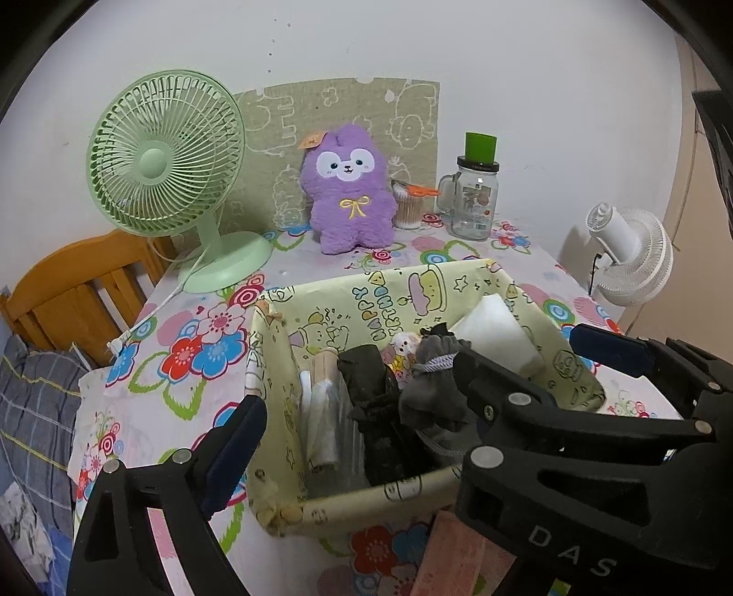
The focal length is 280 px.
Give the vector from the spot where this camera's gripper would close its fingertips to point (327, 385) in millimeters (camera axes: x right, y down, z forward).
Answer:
(-30, 11, 63)

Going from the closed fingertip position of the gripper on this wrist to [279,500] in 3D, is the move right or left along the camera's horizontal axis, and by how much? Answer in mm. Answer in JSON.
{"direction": "left", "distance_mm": 38}

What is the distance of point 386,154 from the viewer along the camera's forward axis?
464mm

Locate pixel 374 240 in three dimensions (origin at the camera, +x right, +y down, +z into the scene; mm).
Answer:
(7, -124, 425)

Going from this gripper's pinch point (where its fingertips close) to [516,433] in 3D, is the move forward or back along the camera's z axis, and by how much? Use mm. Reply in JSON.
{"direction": "back", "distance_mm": 70}

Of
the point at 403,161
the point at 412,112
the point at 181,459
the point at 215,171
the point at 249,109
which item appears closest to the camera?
the point at 181,459

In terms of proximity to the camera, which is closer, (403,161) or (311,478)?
(311,478)

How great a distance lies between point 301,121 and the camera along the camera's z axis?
0.394m

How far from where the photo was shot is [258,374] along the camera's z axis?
0.146m

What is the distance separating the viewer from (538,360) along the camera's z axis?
0.165 m

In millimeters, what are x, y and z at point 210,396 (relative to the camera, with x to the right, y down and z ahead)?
(-160, 76, 242)

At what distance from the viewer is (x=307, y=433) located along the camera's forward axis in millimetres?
177

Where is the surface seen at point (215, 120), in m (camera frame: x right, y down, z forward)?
(-0.169, -0.220, 0.216)

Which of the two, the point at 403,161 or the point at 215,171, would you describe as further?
the point at 403,161

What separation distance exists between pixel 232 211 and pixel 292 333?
1.313 feet

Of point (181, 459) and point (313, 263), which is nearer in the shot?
point (181, 459)

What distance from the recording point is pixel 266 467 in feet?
0.360

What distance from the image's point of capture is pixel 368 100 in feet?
1.270

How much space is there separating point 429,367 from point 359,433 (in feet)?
0.238

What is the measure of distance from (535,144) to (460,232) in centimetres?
33.9

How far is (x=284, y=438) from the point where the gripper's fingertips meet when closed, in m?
0.062

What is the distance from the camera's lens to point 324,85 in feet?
1.165

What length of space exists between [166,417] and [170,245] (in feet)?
1.369

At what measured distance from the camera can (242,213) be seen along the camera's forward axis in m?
0.485

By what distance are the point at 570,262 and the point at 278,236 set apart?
2.786ft

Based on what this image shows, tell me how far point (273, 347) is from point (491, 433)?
6.24 inches

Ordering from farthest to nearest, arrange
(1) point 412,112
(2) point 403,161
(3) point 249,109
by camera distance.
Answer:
(2) point 403,161
(1) point 412,112
(3) point 249,109
